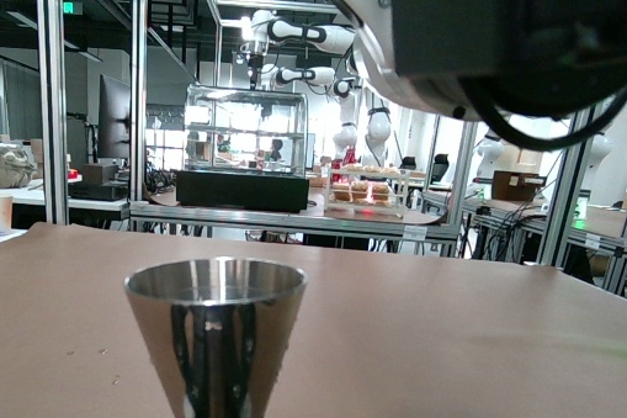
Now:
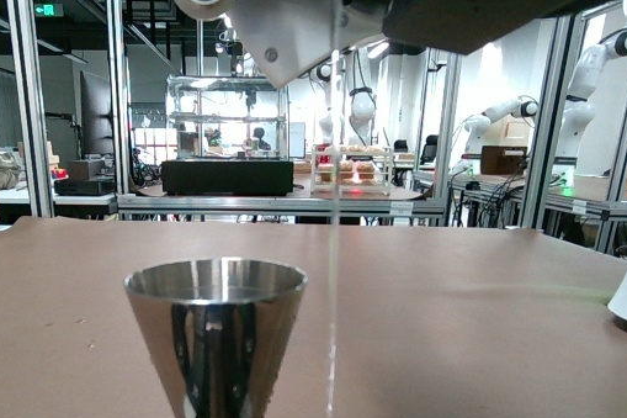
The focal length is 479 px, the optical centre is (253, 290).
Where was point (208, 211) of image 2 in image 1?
[220, 223]
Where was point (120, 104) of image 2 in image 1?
[139, 110]
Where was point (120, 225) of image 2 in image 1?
[133, 236]
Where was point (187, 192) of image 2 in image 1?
[200, 204]
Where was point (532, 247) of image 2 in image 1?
[552, 286]
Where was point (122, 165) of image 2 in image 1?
[137, 172]
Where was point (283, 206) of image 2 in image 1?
[295, 223]
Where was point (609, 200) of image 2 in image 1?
[623, 237]
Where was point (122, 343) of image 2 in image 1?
[147, 380]
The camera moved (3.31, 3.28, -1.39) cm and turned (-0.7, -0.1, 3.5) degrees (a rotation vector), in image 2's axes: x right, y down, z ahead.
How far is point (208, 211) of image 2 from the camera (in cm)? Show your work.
Match in image 1: (220, 223)
Lens distortion: small
With the camera's turn undone = (220, 223) rotated by (0.7, 0.1, -3.5) degrees = (217, 219)
Disparity in x = 217 - 208 = 9 px, too small to triangulate
Estimated depth ≈ 170.5 cm
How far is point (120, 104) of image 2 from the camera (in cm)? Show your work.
Match in image 1: (139, 110)
Lens distortion: small
With the camera's turn undone = (139, 110) rotated by (0.7, 0.1, -3.5) degrees = (128, 111)
Disparity in x = 128 - 120 = 8 px, too small to triangulate
Estimated depth ≈ 166.5 cm
